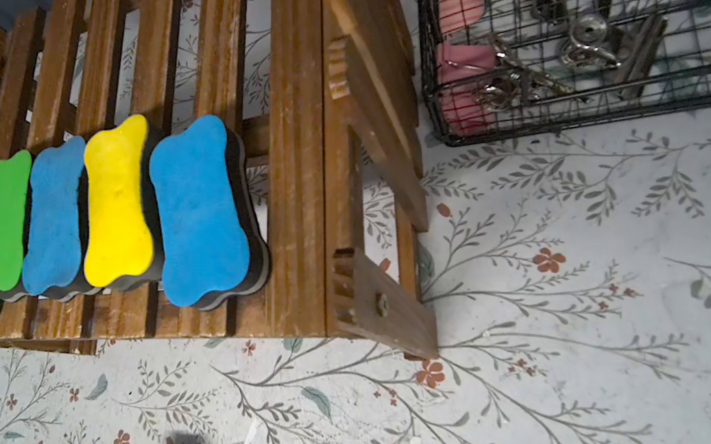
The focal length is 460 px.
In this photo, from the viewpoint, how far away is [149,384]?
13.67 inches

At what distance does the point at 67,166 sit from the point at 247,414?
7.97 inches

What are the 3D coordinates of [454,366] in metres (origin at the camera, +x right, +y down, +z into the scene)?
(0.056, 0.082, 0.296)

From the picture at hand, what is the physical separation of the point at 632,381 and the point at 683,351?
2.7cm

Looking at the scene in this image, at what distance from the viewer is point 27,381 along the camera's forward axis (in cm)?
38.3

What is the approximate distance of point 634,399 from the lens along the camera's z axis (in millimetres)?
271

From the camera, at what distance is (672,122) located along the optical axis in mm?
306

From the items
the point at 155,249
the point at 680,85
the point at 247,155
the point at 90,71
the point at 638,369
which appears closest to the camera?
the point at 155,249

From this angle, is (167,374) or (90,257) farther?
(167,374)

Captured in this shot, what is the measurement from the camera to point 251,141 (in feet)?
0.69

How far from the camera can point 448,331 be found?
0.993 ft

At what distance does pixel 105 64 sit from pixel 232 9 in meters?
0.08

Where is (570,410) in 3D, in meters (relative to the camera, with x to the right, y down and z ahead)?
(0.111, 0.094, 0.276)

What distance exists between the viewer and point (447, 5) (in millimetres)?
349

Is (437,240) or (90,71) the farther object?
(437,240)

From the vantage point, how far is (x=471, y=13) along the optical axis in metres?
0.34

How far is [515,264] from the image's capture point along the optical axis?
0.30 meters

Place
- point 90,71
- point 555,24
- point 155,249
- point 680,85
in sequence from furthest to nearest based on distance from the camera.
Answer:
point 555,24, point 680,85, point 90,71, point 155,249

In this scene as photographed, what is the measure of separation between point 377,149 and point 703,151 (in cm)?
19.5

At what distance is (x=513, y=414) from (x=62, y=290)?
0.25m

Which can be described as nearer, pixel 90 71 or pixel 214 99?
pixel 214 99

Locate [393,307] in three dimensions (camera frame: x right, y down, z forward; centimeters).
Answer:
(1.3, 3.2, 19.0)

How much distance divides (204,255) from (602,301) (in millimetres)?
225
